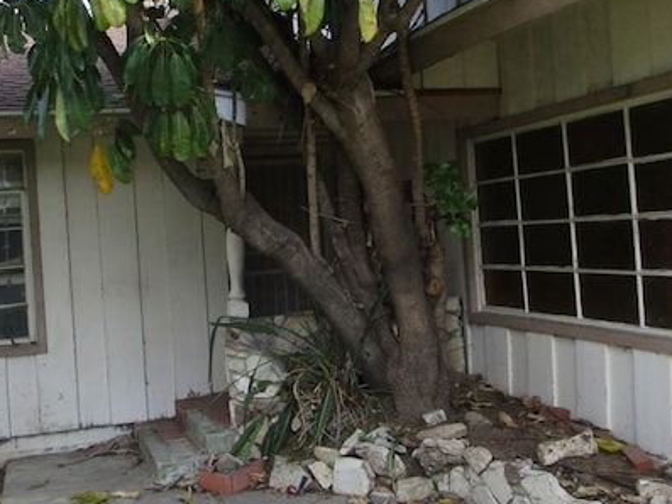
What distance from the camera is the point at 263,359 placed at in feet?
18.4

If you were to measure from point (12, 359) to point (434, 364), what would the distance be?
3.22 metres

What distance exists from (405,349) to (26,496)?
263 centimetres

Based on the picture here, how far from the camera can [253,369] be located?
559 cm

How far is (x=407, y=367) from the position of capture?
530cm

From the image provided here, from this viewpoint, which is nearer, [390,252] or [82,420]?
[390,252]

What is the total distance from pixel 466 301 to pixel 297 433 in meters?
1.75

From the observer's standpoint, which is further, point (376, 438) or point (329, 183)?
point (329, 183)

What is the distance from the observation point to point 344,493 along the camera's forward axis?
4898 mm

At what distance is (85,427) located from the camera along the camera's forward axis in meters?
6.52

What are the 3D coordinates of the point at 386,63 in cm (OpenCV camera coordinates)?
(33, -125, 553)

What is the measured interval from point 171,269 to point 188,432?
1357mm

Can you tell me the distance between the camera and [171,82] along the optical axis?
150 inches

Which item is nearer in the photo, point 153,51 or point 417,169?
point 153,51

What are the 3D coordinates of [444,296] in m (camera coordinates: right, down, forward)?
(0.73, 0.30, 5.67)

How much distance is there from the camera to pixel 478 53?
5.77 metres

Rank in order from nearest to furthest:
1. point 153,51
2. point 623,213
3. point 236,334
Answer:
point 153,51 → point 623,213 → point 236,334

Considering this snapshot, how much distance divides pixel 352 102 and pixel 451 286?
2271 millimetres

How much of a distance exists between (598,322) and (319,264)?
1.72 m

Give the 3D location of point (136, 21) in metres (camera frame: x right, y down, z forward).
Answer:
(-0.98, -1.13, 4.08)

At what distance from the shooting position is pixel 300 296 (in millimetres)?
7516

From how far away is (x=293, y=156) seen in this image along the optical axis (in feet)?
24.0

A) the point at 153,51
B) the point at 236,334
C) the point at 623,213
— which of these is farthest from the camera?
the point at 236,334
